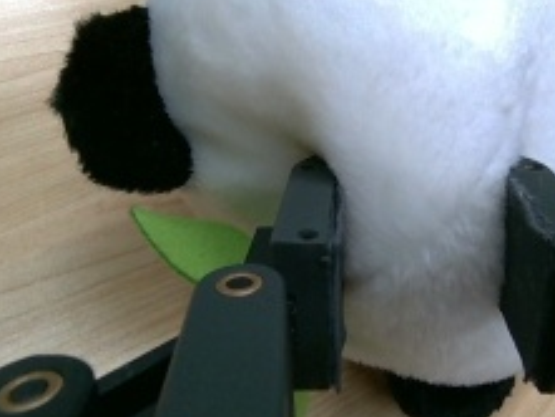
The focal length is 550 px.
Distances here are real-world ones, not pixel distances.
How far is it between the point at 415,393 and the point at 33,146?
12.9 centimetres

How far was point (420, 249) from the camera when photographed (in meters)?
0.095

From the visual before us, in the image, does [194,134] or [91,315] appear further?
[91,315]

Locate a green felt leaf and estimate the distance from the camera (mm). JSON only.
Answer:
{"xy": [194, 249], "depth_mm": 140}

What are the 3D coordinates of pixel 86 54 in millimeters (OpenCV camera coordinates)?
(-36, -30, 109)

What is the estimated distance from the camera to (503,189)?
9.1 centimetres

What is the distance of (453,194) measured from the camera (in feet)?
0.293

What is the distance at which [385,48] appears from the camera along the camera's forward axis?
8.5 cm

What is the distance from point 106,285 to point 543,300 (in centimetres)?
11.6

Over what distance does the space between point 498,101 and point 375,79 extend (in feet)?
0.068

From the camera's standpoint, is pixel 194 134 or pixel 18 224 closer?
pixel 194 134

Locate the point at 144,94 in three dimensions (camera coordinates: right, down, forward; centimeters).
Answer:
(-2.7, -2.4, 11.7)

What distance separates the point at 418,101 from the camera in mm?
85

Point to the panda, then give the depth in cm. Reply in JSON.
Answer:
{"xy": [408, 79], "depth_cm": 8.5}

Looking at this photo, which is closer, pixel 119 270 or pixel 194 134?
pixel 194 134

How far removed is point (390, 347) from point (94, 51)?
82 millimetres

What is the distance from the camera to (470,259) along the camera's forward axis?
0.311 ft

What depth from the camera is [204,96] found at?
109 mm

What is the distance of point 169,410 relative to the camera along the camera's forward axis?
0.056 m
